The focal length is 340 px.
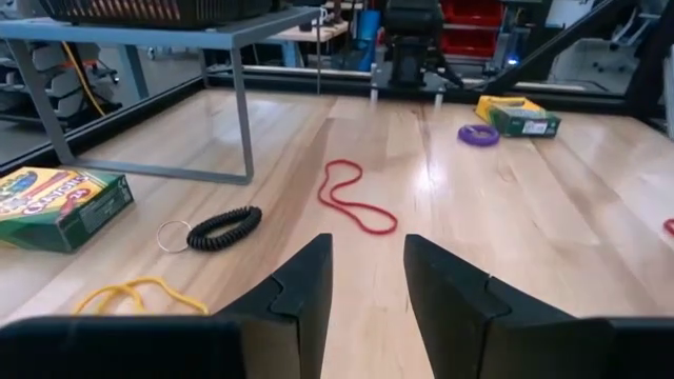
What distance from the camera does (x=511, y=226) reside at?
285 mm

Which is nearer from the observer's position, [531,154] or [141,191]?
[141,191]

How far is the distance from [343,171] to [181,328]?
0.330m

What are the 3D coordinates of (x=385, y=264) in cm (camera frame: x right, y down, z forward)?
(3.3, 5.2, 24.4)

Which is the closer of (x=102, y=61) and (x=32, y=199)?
(x=32, y=199)

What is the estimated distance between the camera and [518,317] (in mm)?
57

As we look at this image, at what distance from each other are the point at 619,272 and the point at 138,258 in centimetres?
34.6

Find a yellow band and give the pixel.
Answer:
(156, 281)

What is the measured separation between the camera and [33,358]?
3.5 centimetres

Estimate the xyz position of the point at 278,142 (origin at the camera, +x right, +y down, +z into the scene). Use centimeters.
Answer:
(-7.6, -6.2, 42.1)

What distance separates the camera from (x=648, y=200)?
326 mm

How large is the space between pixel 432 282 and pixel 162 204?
286 mm

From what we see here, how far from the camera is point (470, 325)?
0.211 feet

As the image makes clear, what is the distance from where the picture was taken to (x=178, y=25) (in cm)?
26.5

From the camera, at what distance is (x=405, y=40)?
1.766 ft

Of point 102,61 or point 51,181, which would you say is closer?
point 51,181

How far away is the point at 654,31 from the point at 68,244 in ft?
2.431

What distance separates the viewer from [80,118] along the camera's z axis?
93.34 inches

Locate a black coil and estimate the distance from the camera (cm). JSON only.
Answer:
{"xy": [223, 227], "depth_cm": 27.3}
